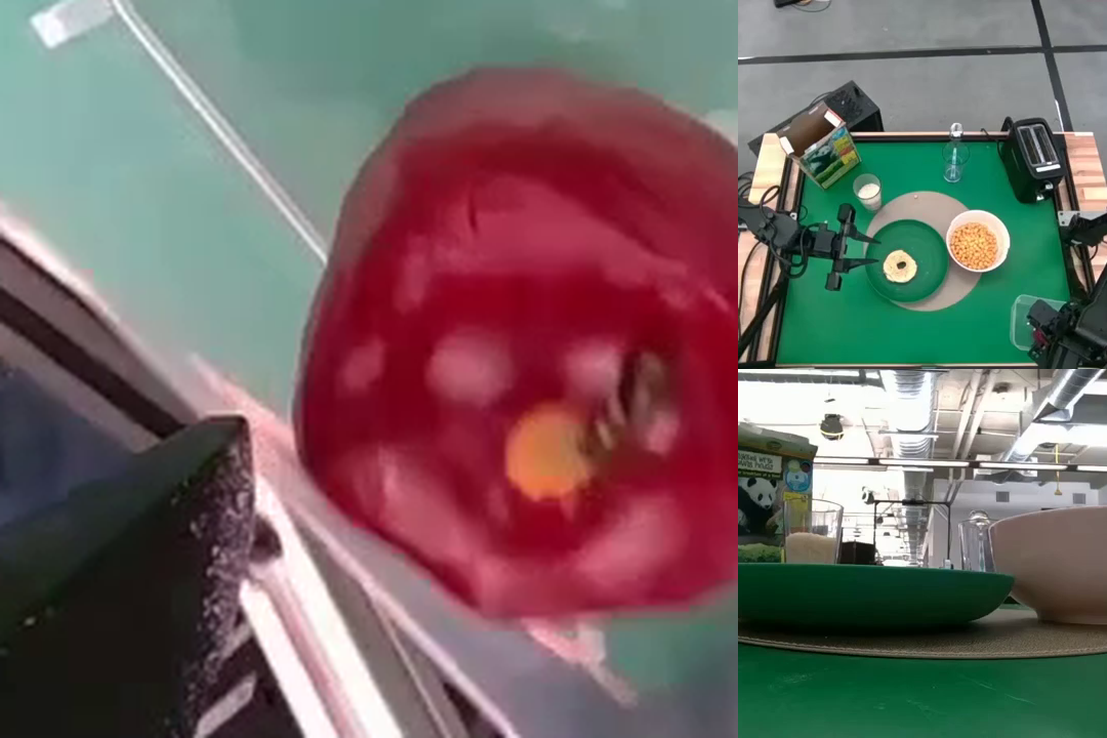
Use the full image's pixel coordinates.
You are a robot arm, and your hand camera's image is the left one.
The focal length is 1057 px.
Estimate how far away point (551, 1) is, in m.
0.173
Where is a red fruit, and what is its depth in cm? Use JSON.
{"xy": [558, 341], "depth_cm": 10.6}
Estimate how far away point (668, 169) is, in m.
0.116
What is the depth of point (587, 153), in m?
0.113
